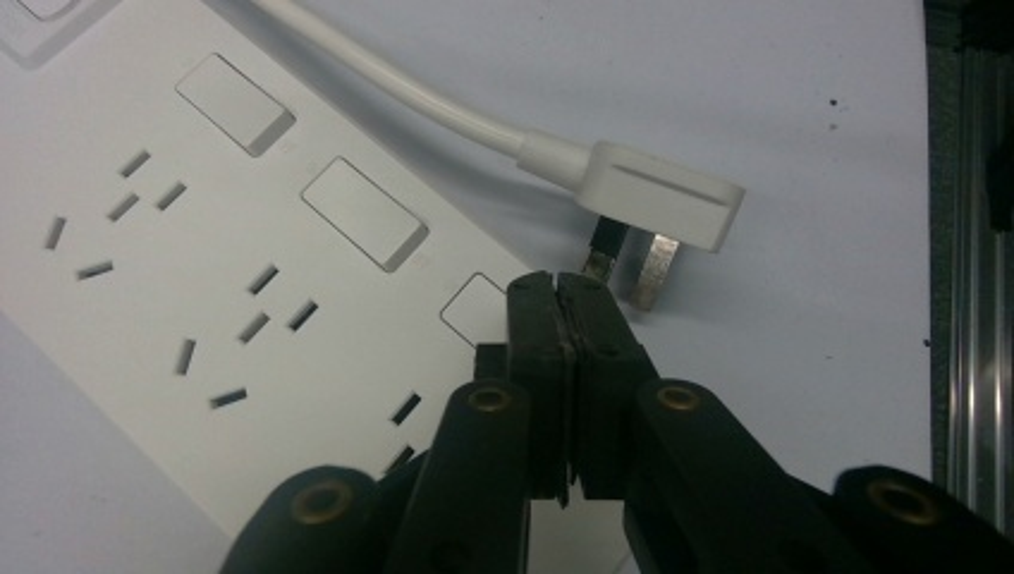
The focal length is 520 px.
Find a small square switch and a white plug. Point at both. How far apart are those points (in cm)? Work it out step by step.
Small square switch: at (474, 309), depth: about 11.7 cm
White plug: at (663, 194), depth: about 11.4 cm
Gap in the image plane: about 4.9 cm
Depth gap = 11.7 - 11.4 = 0.3 cm
Total distance = sqrt(gap in the image plane^2 + depth gap^2) = sqrt(4.9^2 + 0.3^2) = 4.9 cm
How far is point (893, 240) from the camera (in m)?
0.150
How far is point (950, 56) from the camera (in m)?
0.875
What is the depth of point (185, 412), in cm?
11.1
